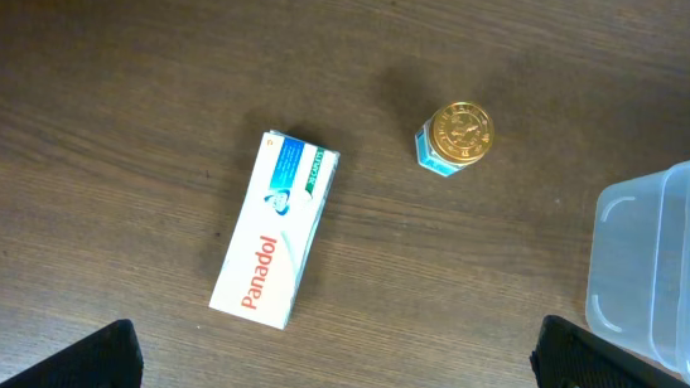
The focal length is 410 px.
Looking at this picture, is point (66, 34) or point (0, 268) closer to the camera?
point (0, 268)

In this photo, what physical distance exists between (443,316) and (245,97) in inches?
8.49

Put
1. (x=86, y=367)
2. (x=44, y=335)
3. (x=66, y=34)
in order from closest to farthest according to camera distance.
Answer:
(x=86, y=367), (x=44, y=335), (x=66, y=34)

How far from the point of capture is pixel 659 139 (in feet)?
1.04

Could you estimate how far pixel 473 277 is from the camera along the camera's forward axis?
297 mm

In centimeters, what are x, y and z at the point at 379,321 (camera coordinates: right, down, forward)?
(2.4, 9.1, 29.0)

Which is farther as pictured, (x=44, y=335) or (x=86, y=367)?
(x=44, y=335)

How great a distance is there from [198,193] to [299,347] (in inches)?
5.14

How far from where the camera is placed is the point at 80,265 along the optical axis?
284 mm

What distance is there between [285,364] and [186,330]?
0.07 meters

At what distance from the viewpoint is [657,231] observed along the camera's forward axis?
229 mm

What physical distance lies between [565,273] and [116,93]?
35.7 centimetres

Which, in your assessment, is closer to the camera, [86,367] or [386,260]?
[86,367]

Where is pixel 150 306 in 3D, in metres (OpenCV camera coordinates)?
(-0.136, 0.079, 0.283)

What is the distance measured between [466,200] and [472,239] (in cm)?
2.9

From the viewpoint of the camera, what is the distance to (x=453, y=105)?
258 mm

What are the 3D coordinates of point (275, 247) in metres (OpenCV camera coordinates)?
(-0.045, 0.034, 0.263)

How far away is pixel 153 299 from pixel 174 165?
0.10 meters

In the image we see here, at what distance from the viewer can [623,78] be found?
321mm

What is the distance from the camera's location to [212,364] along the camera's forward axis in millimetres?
281

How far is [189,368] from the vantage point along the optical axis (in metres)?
0.28

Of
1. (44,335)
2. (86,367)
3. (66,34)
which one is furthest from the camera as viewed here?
(66,34)

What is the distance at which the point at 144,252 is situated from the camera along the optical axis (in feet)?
0.94
